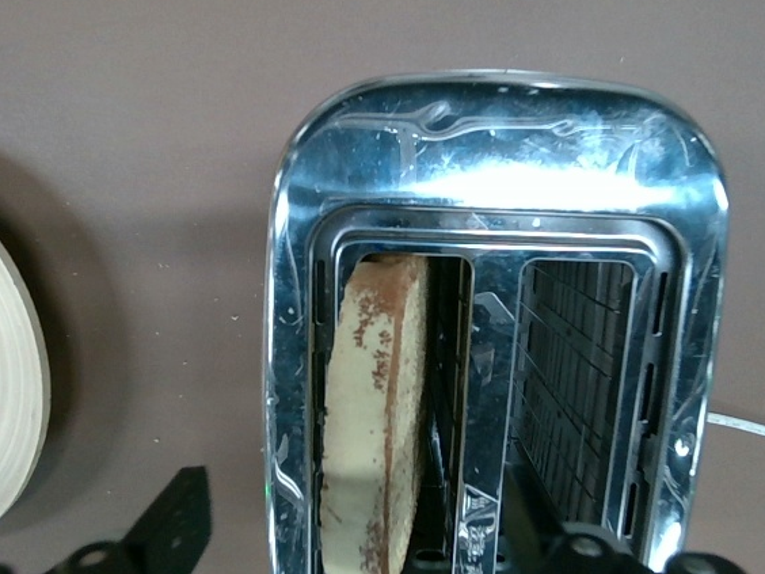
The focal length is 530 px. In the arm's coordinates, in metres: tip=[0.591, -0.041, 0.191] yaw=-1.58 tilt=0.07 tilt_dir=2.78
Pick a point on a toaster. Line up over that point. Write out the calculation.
Toaster: at (560, 201)
Where the gripper would land: (356, 476)
Gap right in the picture ≈ 0.063 m
Gap up in the picture ≈ 0.084 m
Picture right, in the arm's axes = (cos(yaw), sin(yaw)) = (cos(-1.58), sin(-1.58)) = (-0.009, -1.000)
Picture up, in the arm's axes = (-sin(yaw), cos(yaw)) = (1.000, -0.009)
Move = gap right × picture right + gap up × picture up = 0.063 × (-0.009, -1.000) + 0.084 × (1.000, -0.009) = (0.083, -0.064) m
Target = tip + move = (0.591, -0.041) + (0.083, -0.064) = (0.674, -0.105) m
Length of the move = √(0.083² + (-0.064)²) = 0.105 m
Lined up already (within 0.02 m)? 0.105 ≥ 0.02, so no
